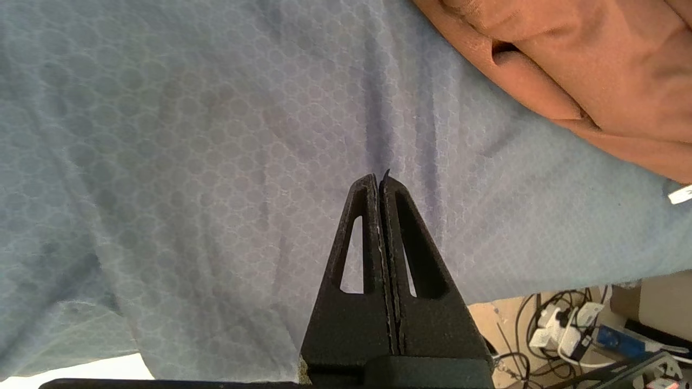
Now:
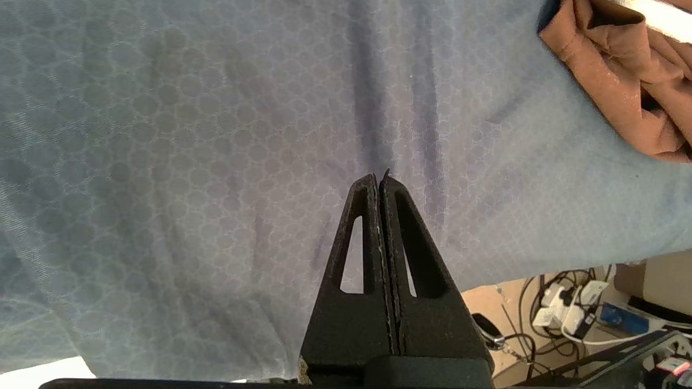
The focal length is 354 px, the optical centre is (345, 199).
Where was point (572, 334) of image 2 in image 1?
[568, 355]
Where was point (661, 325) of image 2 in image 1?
[657, 349]
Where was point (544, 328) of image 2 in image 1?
[540, 349]
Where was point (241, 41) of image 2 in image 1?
[275, 91]
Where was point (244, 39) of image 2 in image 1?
[278, 89]
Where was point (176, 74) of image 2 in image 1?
[224, 119]
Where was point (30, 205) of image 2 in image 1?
[114, 225]
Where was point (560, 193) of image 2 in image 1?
[547, 219]
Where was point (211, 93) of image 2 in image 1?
[250, 133]
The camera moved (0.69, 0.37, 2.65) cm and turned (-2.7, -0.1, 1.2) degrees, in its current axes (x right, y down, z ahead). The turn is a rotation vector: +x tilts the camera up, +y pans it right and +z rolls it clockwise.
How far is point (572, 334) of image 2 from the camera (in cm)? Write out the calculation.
Match in image 1: (568, 355)
Lens distortion: small
Corrected for the turn = (568, 355) rotated by (2.7, 0.1, -1.2) degrees = (568, 331)
Shift in x = 568 − 572 = -4 px, too small to triangulate
Estimated depth ≈ 108.9 cm
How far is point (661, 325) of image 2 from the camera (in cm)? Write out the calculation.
Match in image 1: (657, 349)
Lens distortion: small
Corrected for the turn = (657, 349) rotated by (2.7, 0.1, -1.2) degrees = (655, 324)
Shift in x = 655 − 661 = -6 px, too small to triangulate
Estimated depth ≈ 104.6 cm
